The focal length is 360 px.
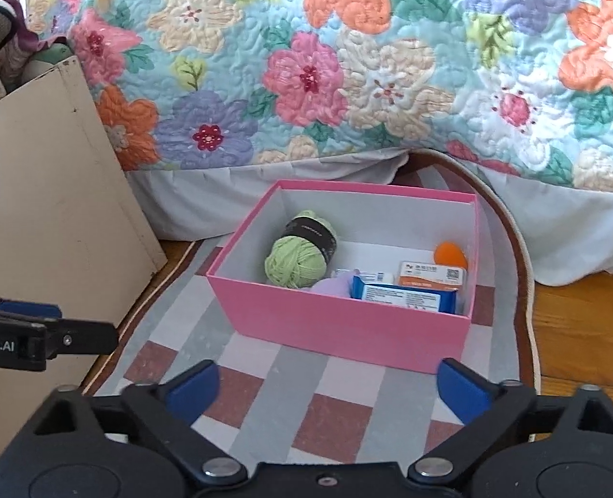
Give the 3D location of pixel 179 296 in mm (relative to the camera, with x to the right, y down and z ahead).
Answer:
(-201, 71, 539)

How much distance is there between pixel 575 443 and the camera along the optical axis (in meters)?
0.05

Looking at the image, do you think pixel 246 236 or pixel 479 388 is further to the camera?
pixel 246 236

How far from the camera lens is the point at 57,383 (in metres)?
0.39

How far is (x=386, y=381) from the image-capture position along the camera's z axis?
0.38 metres

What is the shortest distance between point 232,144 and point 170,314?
0.926ft

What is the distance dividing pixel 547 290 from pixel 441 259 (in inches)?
6.56

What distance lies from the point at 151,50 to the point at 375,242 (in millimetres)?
464

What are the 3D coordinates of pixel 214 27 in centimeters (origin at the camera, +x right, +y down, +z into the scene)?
(-14.8, -35.0, 47.6)

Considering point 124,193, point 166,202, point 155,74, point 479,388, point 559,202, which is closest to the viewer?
point 479,388

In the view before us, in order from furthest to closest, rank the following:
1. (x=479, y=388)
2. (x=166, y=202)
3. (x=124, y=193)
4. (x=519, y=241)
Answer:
(x=166, y=202)
(x=124, y=193)
(x=519, y=241)
(x=479, y=388)

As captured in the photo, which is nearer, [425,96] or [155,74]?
[425,96]

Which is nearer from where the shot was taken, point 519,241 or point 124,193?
point 519,241

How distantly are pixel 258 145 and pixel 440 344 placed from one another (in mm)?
412

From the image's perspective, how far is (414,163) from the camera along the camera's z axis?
0.54 m

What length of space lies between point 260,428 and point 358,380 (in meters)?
0.12

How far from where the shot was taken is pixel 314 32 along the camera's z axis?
42.2cm

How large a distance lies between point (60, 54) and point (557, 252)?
82.4cm

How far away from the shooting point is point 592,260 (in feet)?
1.22

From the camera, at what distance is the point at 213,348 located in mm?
450

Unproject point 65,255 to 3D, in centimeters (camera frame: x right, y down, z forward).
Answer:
(-33.1, 0.1, 41.3)

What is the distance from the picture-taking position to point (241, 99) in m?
0.52

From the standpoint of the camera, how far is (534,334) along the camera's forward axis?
0.38 meters
